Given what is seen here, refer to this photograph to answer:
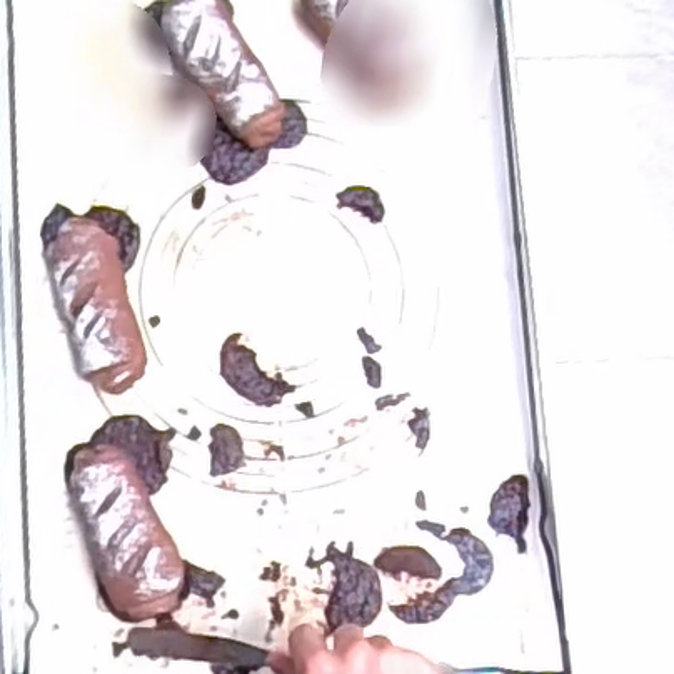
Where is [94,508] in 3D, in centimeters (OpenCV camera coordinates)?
(-16.9, 11.9, 67.7)

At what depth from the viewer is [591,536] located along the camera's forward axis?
1.53 metres

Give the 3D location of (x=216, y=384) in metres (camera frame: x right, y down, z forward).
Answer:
(-0.090, 0.035, 0.725)

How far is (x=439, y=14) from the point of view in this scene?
76.1 centimetres

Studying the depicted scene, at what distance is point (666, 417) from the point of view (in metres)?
1.49

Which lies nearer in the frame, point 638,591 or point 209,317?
point 209,317

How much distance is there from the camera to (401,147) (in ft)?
2.48

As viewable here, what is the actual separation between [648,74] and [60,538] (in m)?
1.18

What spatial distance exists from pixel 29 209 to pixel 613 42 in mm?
1096

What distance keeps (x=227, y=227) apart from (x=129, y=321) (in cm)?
10.2

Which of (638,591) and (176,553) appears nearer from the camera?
(176,553)

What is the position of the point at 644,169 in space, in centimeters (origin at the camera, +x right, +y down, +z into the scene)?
(47.2, -25.7, 150.8)

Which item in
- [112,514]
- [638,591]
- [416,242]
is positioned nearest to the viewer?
[112,514]

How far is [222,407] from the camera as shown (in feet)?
2.37

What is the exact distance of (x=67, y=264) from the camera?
2.278ft

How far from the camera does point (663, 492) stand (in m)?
1.48

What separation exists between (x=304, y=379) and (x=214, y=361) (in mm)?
69

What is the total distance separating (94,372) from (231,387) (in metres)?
0.10

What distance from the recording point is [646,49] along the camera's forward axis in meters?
1.50

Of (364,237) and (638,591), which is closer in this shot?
(364,237)

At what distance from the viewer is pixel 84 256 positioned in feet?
2.28

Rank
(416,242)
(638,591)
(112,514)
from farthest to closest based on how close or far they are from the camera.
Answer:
(638,591) → (416,242) → (112,514)

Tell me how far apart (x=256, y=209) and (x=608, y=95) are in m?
0.97
